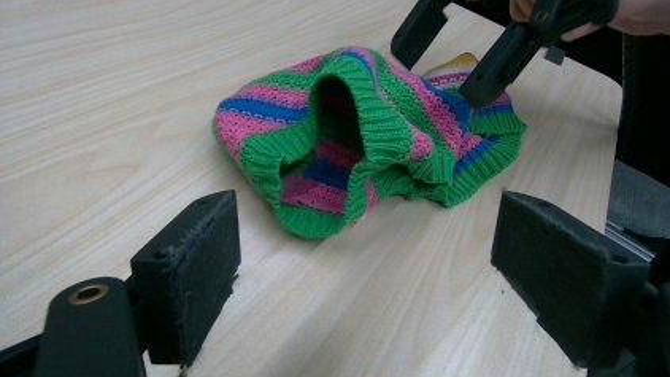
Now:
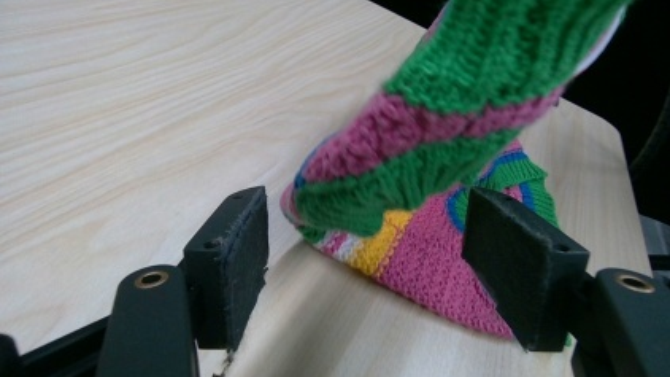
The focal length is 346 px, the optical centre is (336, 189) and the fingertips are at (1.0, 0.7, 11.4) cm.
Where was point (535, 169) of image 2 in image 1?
[515, 123]
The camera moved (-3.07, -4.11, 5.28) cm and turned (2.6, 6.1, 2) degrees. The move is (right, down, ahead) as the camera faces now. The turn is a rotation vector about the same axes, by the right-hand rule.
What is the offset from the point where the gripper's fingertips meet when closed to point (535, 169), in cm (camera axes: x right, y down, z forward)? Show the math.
Match in image 1: (515, 123)
Lens distortion: small
Corrected for the turn = (515, 123) rotated by (-2.6, -6.1, -2) degrees = (467, 137)
Shift in x = 467 − 535 = -68 px
Pixels from centre = 467 − 336 = 131 px
Depth = (focal length × move right − pixels from centre × move ahead) ÷ shift = (346 × (-3.07) − 131 × 5.28) ÷ (-68) = (-1062.22 − 691.68) ÷ (-68) = -1753.9 ÷ (-68) = 25.8 cm
Right of the camera = (x − centre x) × depth ÷ focal length = (535 − 336) × 25.8 ÷ 346 = 14.8 cm
Down from the camera = (y − centre y) × depth ÷ focal length = (169 − 189) × 25.8 ÷ 346 = -1.5 cm
From the fingertips = (right, down, depth) − fingertips = (14.8, -1.5, 25.8) − (1.0, 0.7, 11.4) = (13.8, -2.2, 14.4) cm
Between the fingers? no
